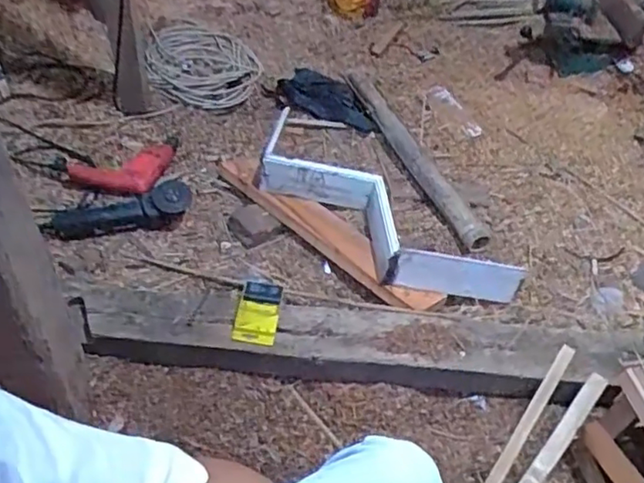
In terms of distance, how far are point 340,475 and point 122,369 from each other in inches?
24.55

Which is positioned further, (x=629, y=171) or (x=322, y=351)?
(x=629, y=171)

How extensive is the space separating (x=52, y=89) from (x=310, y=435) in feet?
3.820

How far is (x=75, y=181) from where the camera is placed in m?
1.372

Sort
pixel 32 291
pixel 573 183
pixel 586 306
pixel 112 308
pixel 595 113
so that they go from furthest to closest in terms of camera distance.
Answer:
pixel 595 113 > pixel 573 183 > pixel 586 306 > pixel 112 308 > pixel 32 291

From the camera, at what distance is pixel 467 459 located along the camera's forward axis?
3.375 feet

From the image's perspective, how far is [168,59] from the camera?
178.9 centimetres

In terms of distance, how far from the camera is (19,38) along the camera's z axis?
5.555ft

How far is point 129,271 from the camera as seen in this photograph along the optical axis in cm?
125.2

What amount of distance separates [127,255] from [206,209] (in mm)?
210

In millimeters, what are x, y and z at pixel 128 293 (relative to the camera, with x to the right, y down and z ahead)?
(-350, 94, 1119)

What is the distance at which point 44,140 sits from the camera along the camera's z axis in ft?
4.796

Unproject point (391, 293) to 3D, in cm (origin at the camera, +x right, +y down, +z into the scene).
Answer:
(13.3, 9.9, 118.1)

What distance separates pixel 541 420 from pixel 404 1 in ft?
4.761

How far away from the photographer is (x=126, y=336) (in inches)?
41.64

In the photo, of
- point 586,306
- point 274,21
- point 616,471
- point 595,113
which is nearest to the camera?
point 616,471

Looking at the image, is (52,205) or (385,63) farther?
(385,63)

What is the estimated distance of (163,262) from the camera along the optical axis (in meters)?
1.280

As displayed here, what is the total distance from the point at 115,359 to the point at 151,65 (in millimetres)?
951

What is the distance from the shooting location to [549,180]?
1.457 metres

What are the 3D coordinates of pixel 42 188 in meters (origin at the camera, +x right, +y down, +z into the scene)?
(-0.615, -0.116, 1.364)

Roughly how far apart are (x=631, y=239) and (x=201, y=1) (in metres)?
1.564

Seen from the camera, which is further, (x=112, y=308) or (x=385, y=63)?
(x=385, y=63)
